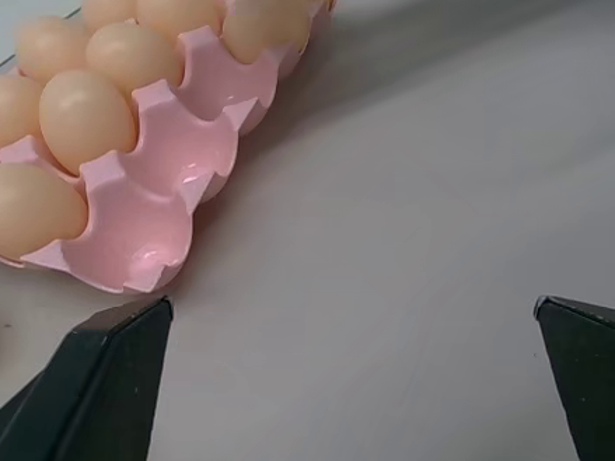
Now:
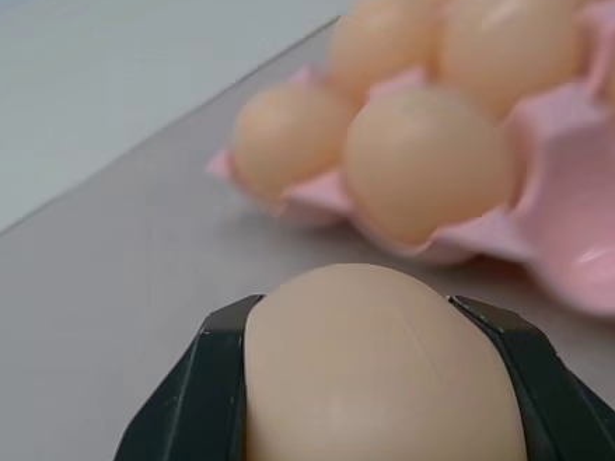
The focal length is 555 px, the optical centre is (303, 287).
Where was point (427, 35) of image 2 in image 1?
[33, 111]
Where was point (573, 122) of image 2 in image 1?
[108, 179]
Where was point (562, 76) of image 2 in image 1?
[112, 143]
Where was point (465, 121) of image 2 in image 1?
[36, 186]
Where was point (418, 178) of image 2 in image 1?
[4, 227]
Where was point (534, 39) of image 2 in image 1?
[90, 121]
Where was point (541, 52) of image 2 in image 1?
[96, 129]
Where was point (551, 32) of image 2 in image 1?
[102, 115]
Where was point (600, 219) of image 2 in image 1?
[133, 235]
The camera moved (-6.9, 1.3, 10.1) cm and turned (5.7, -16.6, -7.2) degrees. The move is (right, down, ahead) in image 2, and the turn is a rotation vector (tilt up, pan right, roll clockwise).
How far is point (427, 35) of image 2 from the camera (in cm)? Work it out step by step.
In image 1: (33, 111)
Lens distortion: small
Without the rotation = (33, 111) rotated by (-5.7, 16.6, 7.2) degrees = (233, 163)
Parallax in x = 233 - 427 = -194 px
Pixels from centre = 233 - 303 = -70 px
Depth = (focal length * move right - pixels from centre * move ahead) / parallax = (555 * (-6.9) - (-70) * 10.1) / (-194) = (-3829.5 - (-707)) / (-194) = -3122.5 / (-194) = 16.1 cm
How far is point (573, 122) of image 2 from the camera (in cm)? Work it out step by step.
In image 1: (108, 179)
Lens distortion: small
Without the rotation = (108, 179) rotated by (-5.7, 16.6, 7.2) degrees = (288, 228)
Parallax in x = 288 - 573 = -285 px
Pixels from centre = 288 - 303 = -15 px
Depth = (focal length * move right - pixels from centre * move ahead) / parallax = (555 * (-6.9) - (-15) * 10.1) / (-285) = (-3829.5 - (-151.5)) / (-285) = -3678 / (-285) = 12.9 cm
